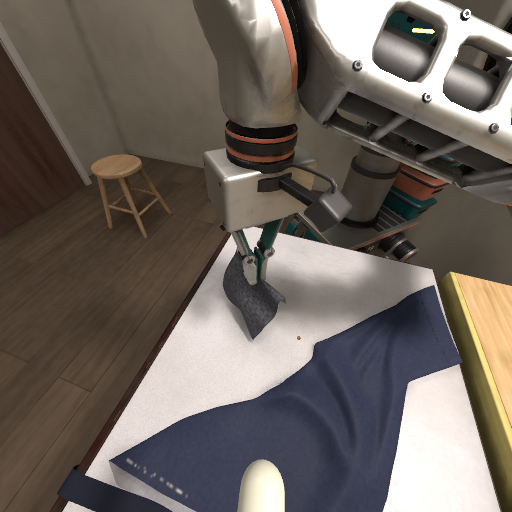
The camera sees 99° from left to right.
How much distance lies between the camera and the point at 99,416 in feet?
2.911

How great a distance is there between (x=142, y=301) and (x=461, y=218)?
1.729 m

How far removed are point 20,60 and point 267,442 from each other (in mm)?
2430

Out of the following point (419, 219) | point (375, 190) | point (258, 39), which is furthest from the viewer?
point (419, 219)

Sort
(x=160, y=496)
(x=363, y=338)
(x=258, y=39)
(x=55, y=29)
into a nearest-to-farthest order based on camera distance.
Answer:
(x=258, y=39)
(x=160, y=496)
(x=363, y=338)
(x=55, y=29)

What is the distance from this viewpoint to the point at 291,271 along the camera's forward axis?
45.2 cm

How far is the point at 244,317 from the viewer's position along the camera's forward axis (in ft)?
1.153

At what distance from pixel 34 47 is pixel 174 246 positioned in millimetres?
1726

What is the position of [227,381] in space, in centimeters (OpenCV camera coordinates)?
(-4.1, 18.0, 31.3)

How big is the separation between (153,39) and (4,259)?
6.204ft

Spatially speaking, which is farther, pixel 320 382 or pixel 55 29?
pixel 55 29

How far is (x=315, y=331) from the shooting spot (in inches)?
14.46

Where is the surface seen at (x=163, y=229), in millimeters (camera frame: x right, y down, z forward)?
(-701, -201, 1657)

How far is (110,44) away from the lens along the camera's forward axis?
178.2cm

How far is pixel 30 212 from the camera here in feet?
5.515

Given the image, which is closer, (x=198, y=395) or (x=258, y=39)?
(x=258, y=39)

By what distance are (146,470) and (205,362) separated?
0.412 ft

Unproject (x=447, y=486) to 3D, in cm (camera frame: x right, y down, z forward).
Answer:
(21.8, 26.3, 24.9)

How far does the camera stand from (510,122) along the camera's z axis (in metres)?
0.125

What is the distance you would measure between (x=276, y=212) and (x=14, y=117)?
2237 millimetres

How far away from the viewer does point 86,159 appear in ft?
6.825

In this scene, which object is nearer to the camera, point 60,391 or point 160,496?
point 160,496

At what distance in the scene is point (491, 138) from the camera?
0.128m
